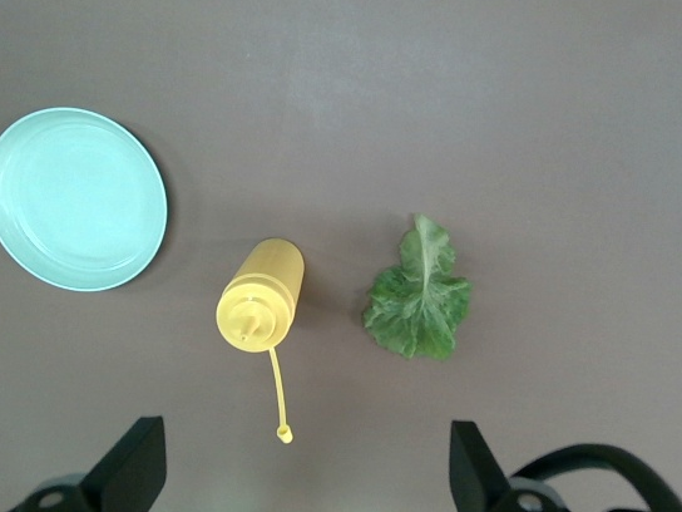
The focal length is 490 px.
**Question:** Which is further into the scene, pixel <47, 230> or pixel <188, 478>?
**Answer:** pixel <188, 478>

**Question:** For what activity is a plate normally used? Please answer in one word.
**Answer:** Serving

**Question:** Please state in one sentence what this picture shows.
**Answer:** The picture shows a turquoise plate, a yellow squeeze bottle and a green lettuce leaf on a plain greyish-brown surface, with parts of a black gripper at the bottom edge.

**Question:** Compute the norm of the vector from pixel <538, 264> to pixel <47, 230>.
**Answer:** 0.561 m

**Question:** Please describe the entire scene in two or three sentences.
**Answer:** A plain greyish-brown surface is viewed from above, with a turquoise plate on the left, a yellow squeeze bottle with an attached cap near the middle, and a green leaf to the right of the bottle. The black fingers of a gripper and a curved black cable or tube are visible along the bottom edge.

**Question:** Check: the lettuce at <419, 296> nearer than 1.1 m to camera?
**Answer:** yes

